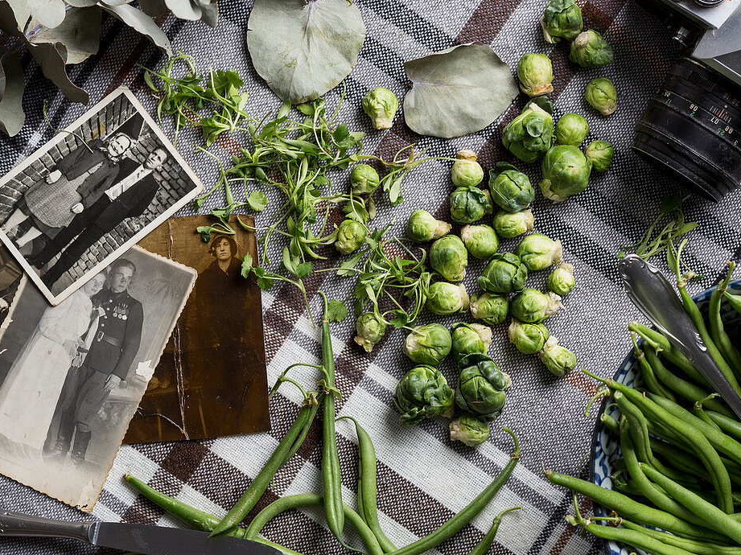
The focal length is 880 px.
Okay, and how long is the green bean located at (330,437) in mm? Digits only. 131
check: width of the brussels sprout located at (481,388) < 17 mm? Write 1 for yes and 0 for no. 0
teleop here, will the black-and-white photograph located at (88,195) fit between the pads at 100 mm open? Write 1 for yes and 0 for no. 1
